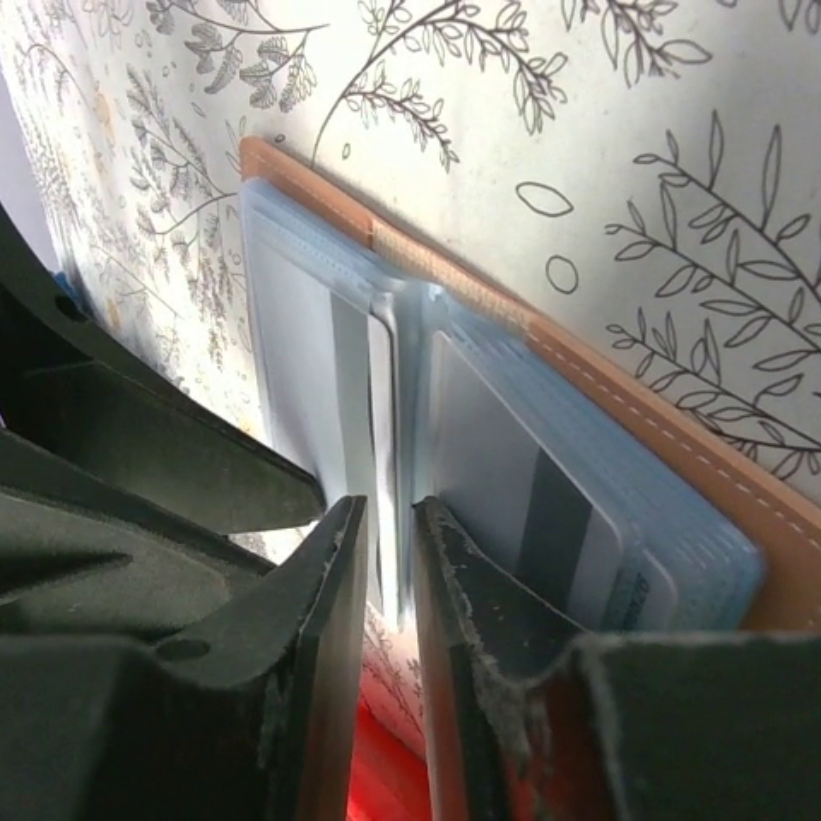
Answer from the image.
[request] What is the current distance between the fingertips and the card holder @ (816, 594)?
[A] 0.080 m
[B] 0.114 m
[reply] A
